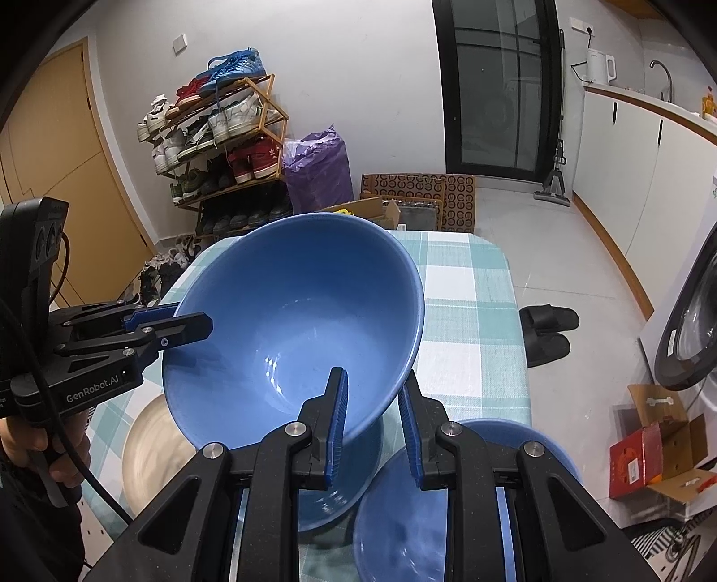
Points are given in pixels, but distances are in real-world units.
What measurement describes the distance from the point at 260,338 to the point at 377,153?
1093mm

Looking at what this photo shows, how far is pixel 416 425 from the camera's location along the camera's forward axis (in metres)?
0.08

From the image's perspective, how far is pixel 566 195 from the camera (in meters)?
1.45

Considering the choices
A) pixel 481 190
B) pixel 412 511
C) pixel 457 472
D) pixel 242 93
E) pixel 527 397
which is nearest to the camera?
pixel 457 472

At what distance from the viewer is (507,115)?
124.3cm

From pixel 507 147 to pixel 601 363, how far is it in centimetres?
144.4

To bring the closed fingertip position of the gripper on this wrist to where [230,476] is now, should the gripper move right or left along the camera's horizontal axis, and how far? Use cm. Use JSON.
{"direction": "left", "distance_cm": 4.3}

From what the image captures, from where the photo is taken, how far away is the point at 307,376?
206 millimetres

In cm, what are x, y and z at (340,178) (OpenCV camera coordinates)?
(-12.2, -52.4, 100.9)

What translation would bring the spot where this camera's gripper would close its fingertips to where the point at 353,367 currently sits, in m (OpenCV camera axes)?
(-0.014, 0.005, 0.066)

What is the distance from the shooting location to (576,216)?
4.348ft

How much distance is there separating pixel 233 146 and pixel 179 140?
0.978 feet

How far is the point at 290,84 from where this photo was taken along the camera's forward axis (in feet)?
2.73

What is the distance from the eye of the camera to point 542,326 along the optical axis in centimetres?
80.5

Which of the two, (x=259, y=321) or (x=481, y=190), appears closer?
(x=259, y=321)

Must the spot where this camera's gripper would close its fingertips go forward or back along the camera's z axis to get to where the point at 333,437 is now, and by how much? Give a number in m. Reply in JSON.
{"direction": "back", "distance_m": 0.050}

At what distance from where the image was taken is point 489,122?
1.32 m

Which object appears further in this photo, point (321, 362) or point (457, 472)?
point (321, 362)

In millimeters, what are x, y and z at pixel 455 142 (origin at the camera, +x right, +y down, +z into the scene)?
(539, -1073, 1470)

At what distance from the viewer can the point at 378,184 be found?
110.5 cm

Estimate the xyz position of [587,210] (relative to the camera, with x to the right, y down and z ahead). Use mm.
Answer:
(1366, -627, 1251)

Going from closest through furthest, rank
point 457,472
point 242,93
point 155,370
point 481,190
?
point 457,472
point 155,370
point 242,93
point 481,190

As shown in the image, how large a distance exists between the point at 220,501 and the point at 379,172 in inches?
49.40

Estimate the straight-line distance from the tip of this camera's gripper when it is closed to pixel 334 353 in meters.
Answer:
0.08

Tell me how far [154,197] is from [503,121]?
244.8 cm

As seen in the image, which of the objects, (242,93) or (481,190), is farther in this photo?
(481,190)

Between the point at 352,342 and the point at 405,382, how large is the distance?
0.10 m
